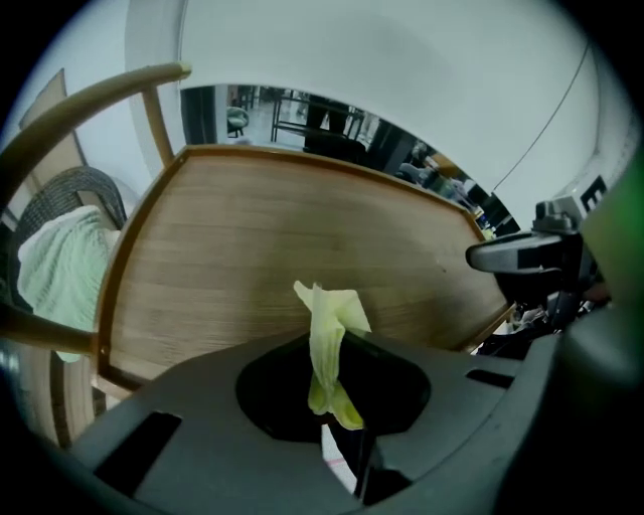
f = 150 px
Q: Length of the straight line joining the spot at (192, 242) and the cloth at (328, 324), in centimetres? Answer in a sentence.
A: The direct distance between the spot at (192, 242) and the cloth at (328, 324) works out to 13cm.
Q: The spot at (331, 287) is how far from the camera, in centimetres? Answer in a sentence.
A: The camera's distance to the spot at (331, 287) comes out to 13cm.
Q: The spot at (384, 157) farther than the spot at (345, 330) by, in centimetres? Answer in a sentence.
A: Relative to the camera, the spot at (384, 157) is deeper than the spot at (345, 330) by 53cm.
